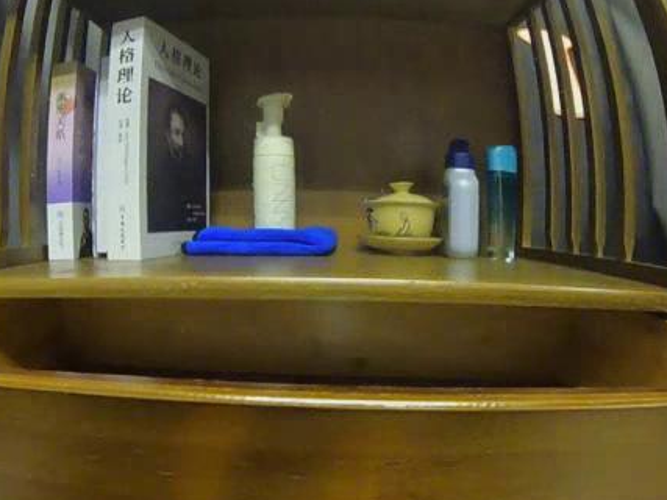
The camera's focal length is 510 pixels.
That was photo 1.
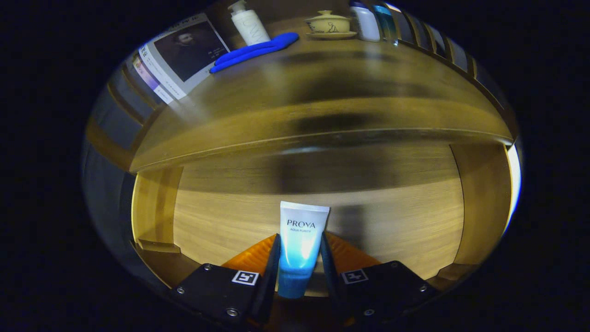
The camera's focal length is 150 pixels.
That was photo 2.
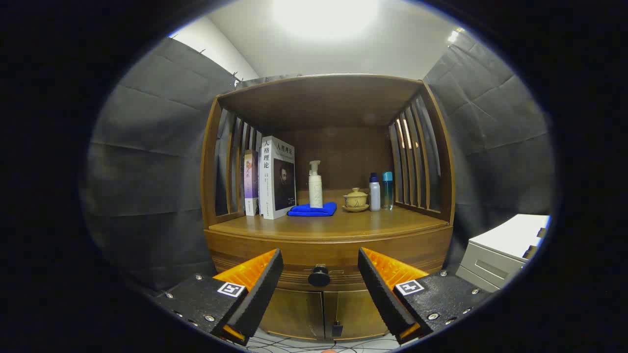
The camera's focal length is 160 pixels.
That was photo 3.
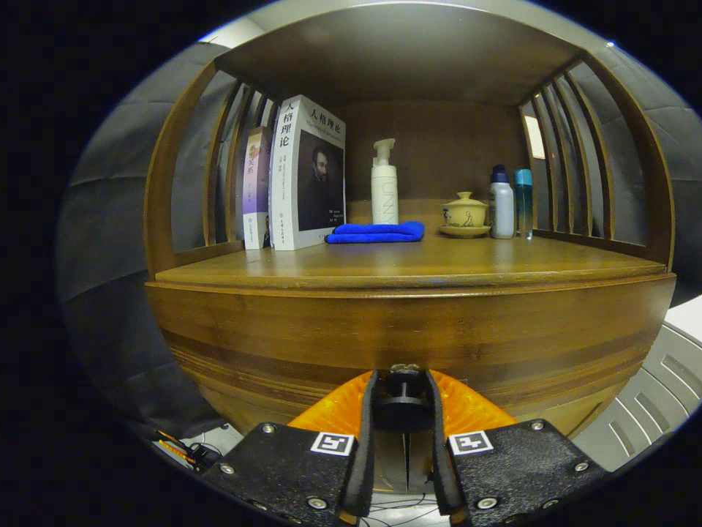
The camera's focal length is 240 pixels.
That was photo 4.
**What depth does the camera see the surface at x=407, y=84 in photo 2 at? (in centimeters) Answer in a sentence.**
The estimated depth of the surface at x=407, y=84 in photo 2 from the camera is 7 cm.

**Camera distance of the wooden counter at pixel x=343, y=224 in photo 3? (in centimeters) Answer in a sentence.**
The camera sees the wooden counter at pixel x=343, y=224 in photo 3 at a depth of 36 cm.

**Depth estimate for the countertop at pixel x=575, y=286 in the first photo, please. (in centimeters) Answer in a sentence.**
From where the picture was taken, the countertop at pixel x=575, y=286 in the first photo is about 30 cm away.

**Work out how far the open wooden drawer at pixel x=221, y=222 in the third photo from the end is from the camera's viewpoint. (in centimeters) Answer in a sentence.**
The open wooden drawer at pixel x=221, y=222 in the third photo from the end has a depth from the camera of 18 cm.

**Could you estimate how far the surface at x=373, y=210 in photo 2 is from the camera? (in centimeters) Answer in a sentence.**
The surface at x=373, y=210 in photo 2 is at a depth of 15 cm.

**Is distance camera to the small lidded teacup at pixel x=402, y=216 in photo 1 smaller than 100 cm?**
yes

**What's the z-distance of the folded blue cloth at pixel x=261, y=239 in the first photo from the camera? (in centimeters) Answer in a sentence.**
The estimated depth of the folded blue cloth at pixel x=261, y=239 in the first photo from the camera is 48 cm.

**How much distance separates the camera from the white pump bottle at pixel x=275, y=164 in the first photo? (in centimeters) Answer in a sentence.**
Measured from the camera, the white pump bottle at pixel x=275, y=164 in the first photo is 53 cm away.

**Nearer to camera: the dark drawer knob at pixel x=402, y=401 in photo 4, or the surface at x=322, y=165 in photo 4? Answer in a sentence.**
Between the dark drawer knob at pixel x=402, y=401 in photo 4 and the surface at x=322, y=165 in photo 4, the one closer to the camera is the dark drawer knob at pixel x=402, y=401 in photo 4.

